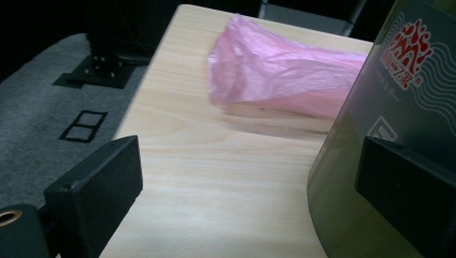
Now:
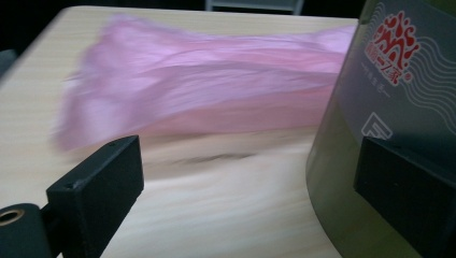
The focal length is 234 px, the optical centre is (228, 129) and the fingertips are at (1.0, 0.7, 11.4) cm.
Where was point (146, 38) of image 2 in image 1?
[257, 37]
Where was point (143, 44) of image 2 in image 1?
[255, 41]
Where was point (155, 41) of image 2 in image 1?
[263, 40]
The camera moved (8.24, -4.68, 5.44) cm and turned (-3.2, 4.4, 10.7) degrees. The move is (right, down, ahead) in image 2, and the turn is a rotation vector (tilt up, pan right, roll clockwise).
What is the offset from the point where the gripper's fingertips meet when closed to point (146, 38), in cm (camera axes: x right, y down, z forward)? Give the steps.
In image 1: (257, 37)
Lens distortion: small
With the camera's turn undone = (257, 37) rotated by (3.2, -4.4, -10.7) degrees = (220, 20)
Shift in x = 220 - 146 = 74 px
Pixels from centre = 220 - 228 = -8 px
Depth = (focal length * move right - pixels from centre * move ahead) / shift = (234 * 8.24 - (-8) * 5.44) / 74 = (1928.16 - (-43.52)) / 74 = 1971.68 / 74 = 26.6 cm
Right of the camera = (x - centre x) * depth / focal length = (146 - 228) * 26.6 / 234 = -9.3 cm
Down from the camera = (y - centre y) * depth / focal length = (38 - 129) * 26.6 / 234 = -10.3 cm
Offset = (right, down, depth) - fingertips = (-9.3, -10.3, 26.6) - (1.0, 0.7, 11.4) = (-10.3, -11.0, 15.2) cm
Between the fingers? no
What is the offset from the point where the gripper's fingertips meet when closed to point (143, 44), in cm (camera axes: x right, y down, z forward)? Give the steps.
In image 1: (255, 41)
Lens distortion: small
With the camera's turn undone = (255, 41) rotated by (3.2, -4.4, -10.7) degrees = (219, 24)
Shift in x = 219 - 143 = 76 px
Pixels from centre = 219 - 228 = -9 px
Depth = (focal length * move right - pixels from centre * move ahead) / shift = (234 * 8.24 - (-9) * 5.44) / 76 = (1928.16 - (-48.96)) / 76 = 1977.12 / 76 = 26.0 cm
Right of the camera = (x - centre x) * depth / focal length = (143 - 228) * 26.0 / 234 = -9.4 cm
Down from the camera = (y - centre y) * depth / focal length = (44 - 129) * 26.0 / 234 = -9.4 cm
Offset = (right, down, depth) - fingertips = (-9.4, -9.4, 26.0) - (1.0, 0.7, 11.4) = (-10.4, -10.1, 14.6) cm
Between the fingers? no
